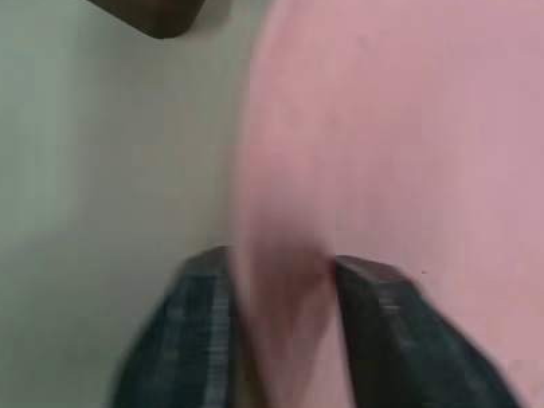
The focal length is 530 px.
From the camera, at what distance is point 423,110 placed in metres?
0.127

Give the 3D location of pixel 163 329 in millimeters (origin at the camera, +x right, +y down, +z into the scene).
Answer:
(-15, 17, 70)

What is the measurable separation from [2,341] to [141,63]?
2.84 inches

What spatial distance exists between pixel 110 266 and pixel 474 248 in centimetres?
8.1

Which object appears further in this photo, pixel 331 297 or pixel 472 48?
pixel 472 48

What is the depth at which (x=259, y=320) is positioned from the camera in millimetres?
88

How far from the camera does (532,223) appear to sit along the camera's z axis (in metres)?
0.133

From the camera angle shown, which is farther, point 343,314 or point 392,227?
point 392,227

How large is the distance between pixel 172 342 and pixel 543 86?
0.128 metres

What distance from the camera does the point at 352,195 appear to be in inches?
4.39

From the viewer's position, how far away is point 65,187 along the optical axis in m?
0.108

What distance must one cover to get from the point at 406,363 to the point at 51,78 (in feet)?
0.314

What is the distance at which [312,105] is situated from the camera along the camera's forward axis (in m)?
0.109

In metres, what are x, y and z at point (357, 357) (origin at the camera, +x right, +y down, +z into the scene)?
(0.013, 0.024, 0.083)

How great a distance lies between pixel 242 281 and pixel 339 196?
31mm

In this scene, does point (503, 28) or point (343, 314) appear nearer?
point (343, 314)

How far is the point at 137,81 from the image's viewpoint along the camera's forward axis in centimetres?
12.7

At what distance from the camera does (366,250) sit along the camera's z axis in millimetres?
111

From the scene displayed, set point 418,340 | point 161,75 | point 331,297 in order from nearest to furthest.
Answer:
point 418,340
point 331,297
point 161,75

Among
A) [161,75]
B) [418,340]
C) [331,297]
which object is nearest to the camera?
[418,340]

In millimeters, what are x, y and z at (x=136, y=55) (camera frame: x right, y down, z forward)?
(-34, -37, 130)

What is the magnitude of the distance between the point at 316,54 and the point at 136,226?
52 mm

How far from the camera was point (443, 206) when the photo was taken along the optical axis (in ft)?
0.405
